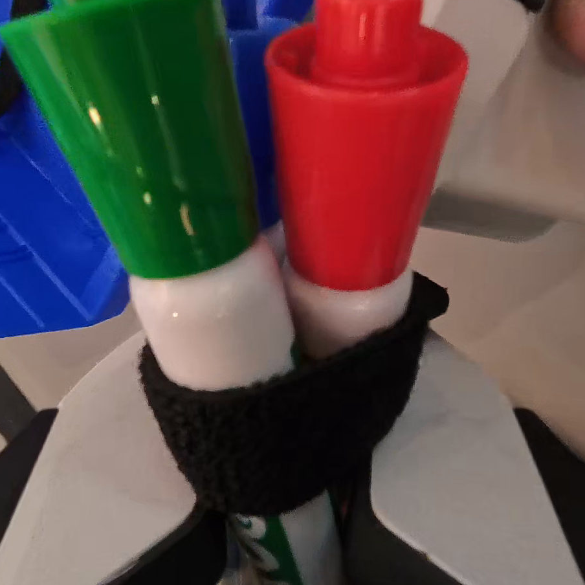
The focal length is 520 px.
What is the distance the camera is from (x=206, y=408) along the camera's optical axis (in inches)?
2.32

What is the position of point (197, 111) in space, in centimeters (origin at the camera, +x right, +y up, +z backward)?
(-0.8, 1.5, -4.7)

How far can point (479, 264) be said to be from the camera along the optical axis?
248 mm

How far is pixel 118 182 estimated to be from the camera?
0.159 ft

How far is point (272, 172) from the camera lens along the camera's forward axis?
2.59 inches

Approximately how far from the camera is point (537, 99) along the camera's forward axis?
8.1 cm

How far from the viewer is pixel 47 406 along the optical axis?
48.7 centimetres

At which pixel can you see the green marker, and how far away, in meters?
[136, 131], 0.046 meters

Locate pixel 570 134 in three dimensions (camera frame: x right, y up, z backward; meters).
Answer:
(0.042, 0.023, -0.083)

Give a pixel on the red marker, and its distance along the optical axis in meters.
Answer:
(358, 145), 0.051 meters

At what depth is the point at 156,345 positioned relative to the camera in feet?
0.199

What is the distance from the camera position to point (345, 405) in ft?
0.212
